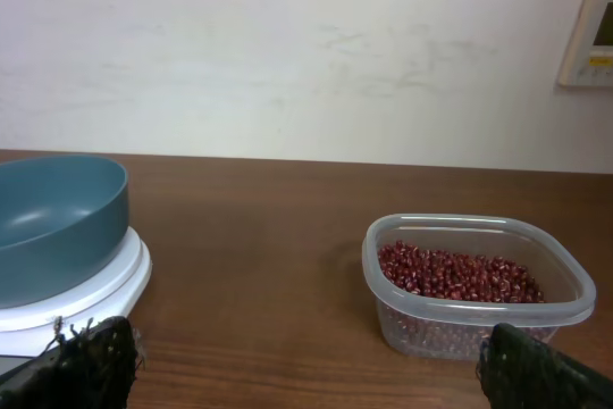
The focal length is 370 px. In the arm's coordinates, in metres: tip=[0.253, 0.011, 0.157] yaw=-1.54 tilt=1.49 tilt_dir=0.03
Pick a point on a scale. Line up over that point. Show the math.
Scale: pixel (2, 336)
Spot straight below the gripper: below the image
Offset right in the image ≈ -0.230 m
Offset up in the image ≈ 0.120 m
Image right, in the arm's axes = (cos(yaw), sin(yaw)) = (cos(-1.54), sin(-1.54)) = (0.031, -1.000)
Image up, in the arm's axes = (-sin(yaw), cos(yaw)) = (1.000, 0.031)
Move = offset right · image right + offset up · image up = -0.230 · (0.031, -1.000) + 0.120 · (1.000, 0.031) = (0.113, 0.234) m
New position = tip + move = (0.253, 0.011) + (0.113, 0.234) = (0.366, 0.245) m
Length of the move = √(0.113² + 0.234²) = 0.260 m
Lined up before the move (within 0.02 m)? 0.260 ≥ 0.02, so no
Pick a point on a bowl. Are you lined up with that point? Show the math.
Bowl: pixel (40, 208)
Spot straight below the gripper: below the image
Offset right in the image ≈ -0.274 m
Offset up in the image ≈ 0.247 m
Image right, in the arm's axes = (cos(yaw), sin(yaw)) = (cos(-1.54), sin(-1.54)) = (0.031, -1.000)
Image up, in the arm's axes = (-sin(yaw), cos(yaw)) = (1.000, 0.031)
Move = offset right · image right + offset up · image up = -0.274 · (0.031, -1.000) + 0.247 · (1.000, 0.031) = (0.239, 0.282) m
New position = tip + move = (0.253, 0.011) + (0.239, 0.282) = (0.492, 0.293) m
Length of the move = √(0.239² + 0.282²) = 0.370 m
Lined up (within 0.02 m)? 0.370 ≥ 0.02, so no
